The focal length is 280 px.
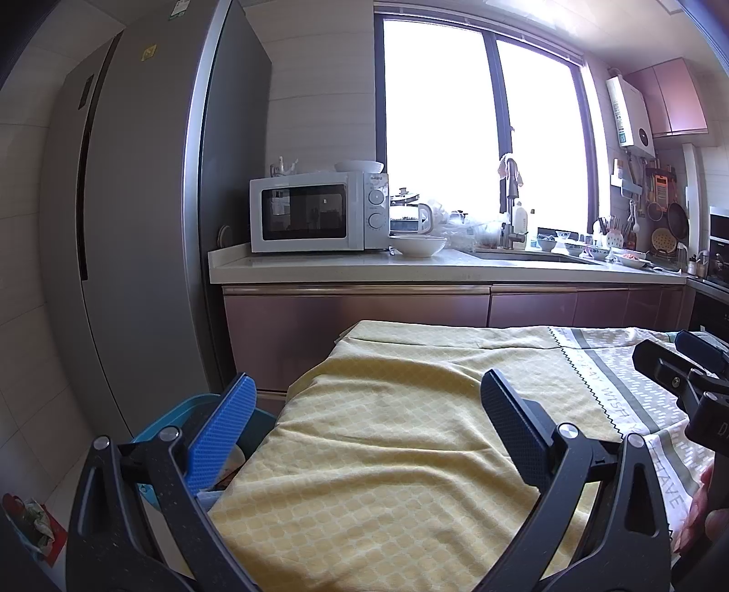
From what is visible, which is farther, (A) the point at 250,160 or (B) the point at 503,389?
(A) the point at 250,160

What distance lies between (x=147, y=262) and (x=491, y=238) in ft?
4.198

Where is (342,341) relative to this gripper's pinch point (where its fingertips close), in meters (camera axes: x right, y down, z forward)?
(-0.040, 0.040, 0.310)

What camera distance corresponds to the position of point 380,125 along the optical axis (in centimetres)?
116.9

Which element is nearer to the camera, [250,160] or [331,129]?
[250,160]

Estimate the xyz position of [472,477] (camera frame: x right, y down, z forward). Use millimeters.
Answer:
(85, 148, 179)

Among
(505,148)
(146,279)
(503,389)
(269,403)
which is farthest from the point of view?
(505,148)

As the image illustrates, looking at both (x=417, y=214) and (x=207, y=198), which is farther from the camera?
(x=417, y=214)

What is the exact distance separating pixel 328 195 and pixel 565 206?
1.436 meters

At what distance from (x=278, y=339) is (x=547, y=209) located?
1552 mm

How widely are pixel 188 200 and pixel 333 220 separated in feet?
1.428

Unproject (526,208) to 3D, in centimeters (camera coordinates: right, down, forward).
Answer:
(78.4, -42.5, 118.6)

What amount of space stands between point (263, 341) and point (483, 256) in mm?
886

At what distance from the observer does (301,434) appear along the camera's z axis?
233mm

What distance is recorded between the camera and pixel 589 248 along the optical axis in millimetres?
1061

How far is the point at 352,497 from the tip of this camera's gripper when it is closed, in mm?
123

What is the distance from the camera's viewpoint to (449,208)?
1260 mm

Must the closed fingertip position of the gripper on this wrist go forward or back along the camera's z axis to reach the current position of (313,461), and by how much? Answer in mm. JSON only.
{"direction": "forward", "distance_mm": 73}

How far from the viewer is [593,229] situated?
132.2 centimetres

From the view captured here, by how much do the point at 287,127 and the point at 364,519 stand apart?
1.351 meters

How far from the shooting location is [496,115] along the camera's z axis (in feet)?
3.864

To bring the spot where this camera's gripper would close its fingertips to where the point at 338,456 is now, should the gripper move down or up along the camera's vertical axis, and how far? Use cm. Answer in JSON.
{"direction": "down", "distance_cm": 10.3}

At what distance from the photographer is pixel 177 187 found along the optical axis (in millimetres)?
519

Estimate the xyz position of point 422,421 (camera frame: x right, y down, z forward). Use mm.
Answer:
(55, 128, 259)

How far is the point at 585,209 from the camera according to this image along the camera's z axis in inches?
52.57

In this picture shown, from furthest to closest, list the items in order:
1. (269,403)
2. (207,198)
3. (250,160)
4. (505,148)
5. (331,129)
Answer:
1. (505,148)
2. (331,129)
3. (250,160)
4. (269,403)
5. (207,198)

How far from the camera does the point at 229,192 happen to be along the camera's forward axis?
2.561 feet
